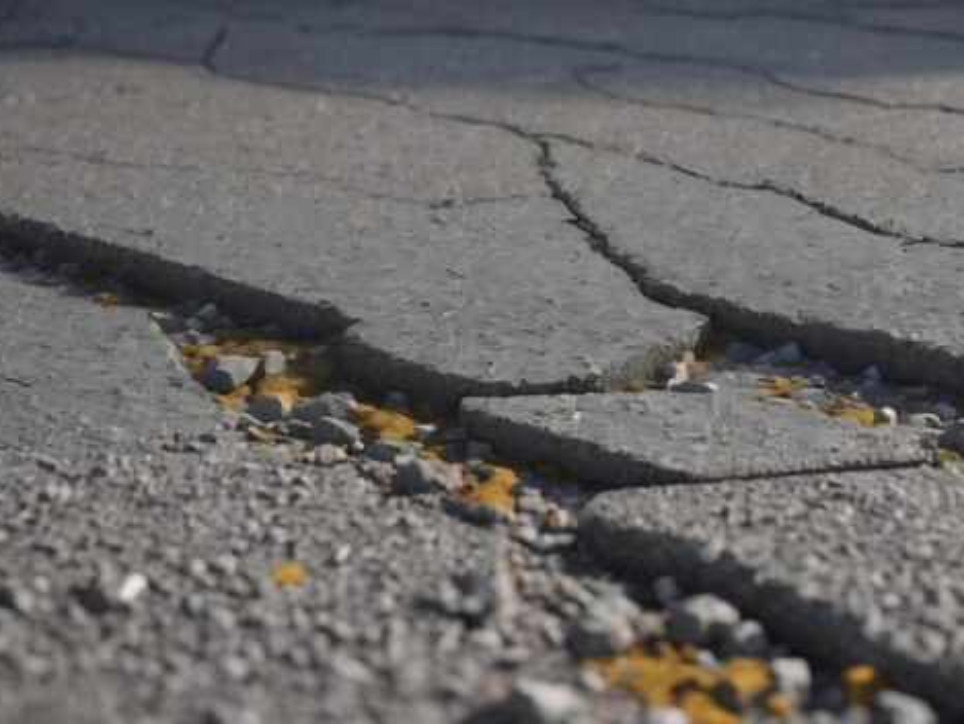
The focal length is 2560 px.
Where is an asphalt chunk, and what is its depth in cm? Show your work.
Pixel: (679, 439)
Edges: (465, 422), (925, 451)
Apparent size = √((925 − 465)² + (451 − 422)²) = 461 px
Real size ≈ 23.1 cm
Distance from the camera = focal length × real size ÷ apparent size = 2560 × 23.1 ÷ 461 = 128.3 cm
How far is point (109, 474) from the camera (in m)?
1.241
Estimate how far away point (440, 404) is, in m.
1.359
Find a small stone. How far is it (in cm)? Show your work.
Pixel: (701, 620)
Edges: (664, 626), (738, 616)
Apparent size = √((738 − 664)² + (626 − 616)²) = 75 px
Real size ≈ 3.2 cm
Distance from the camera = focal length × real size ÷ apparent size = 2560 × 3.2 ÷ 75 = 109.2 cm
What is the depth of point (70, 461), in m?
1.257
